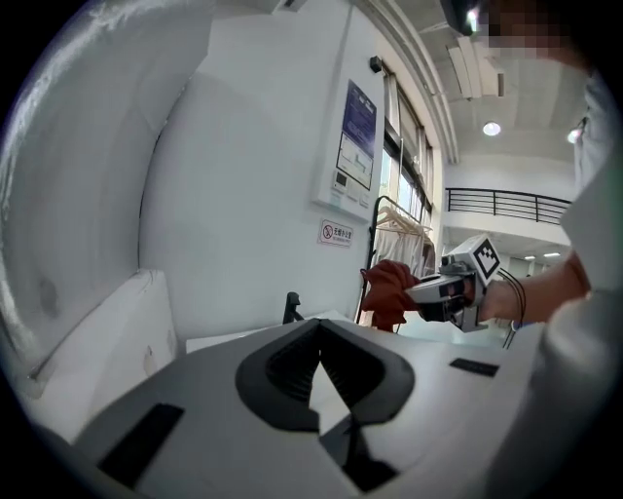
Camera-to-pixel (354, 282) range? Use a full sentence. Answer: Pixel (354, 282) is at a depth of 34.4 in.
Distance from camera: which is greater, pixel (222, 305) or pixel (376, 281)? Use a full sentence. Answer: Out of pixel (222, 305) and pixel (376, 281), the one further from the camera is pixel (222, 305).
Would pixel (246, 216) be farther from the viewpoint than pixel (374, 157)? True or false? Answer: False
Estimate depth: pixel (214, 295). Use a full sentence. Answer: In this image, the depth of pixel (214, 295) is roughly 16.2 in.
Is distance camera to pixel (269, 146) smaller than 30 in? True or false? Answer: True
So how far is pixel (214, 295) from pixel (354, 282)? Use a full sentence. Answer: The Euclidean distance from pixel (214, 295) to pixel (354, 282) measures 29.1 in.
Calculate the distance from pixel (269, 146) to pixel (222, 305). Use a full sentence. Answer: A string stretched from pixel (269, 146) to pixel (222, 305) would measure 22.5 in.
